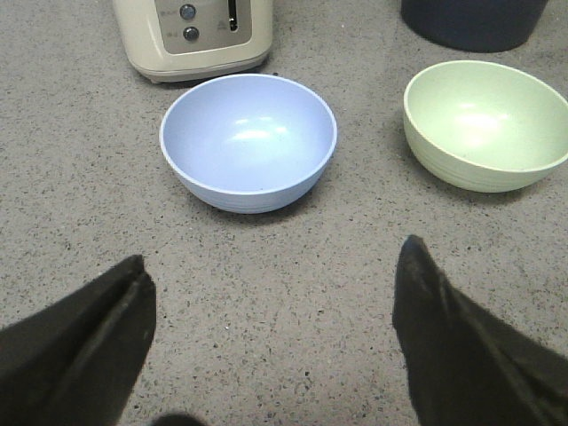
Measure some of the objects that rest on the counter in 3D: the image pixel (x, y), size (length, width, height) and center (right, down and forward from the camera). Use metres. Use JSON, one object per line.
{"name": "blue bowl", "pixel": [245, 143], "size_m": [0.131, 0.128, 0.056], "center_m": [-0.027, -0.048, 0.347]}

